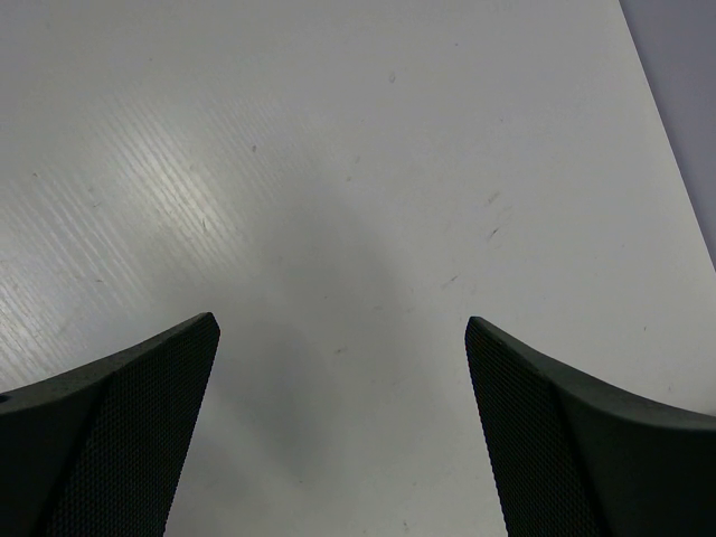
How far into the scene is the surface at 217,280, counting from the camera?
Approximately 10.1 inches
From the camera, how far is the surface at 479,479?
Approximately 13.6 inches
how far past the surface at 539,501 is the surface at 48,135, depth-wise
Approximately 5.1 inches
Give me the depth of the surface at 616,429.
Approximately 2.5 inches
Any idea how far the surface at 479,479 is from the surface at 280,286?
Approximately 8.9 inches
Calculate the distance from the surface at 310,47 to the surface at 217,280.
Approximately 6.3 inches
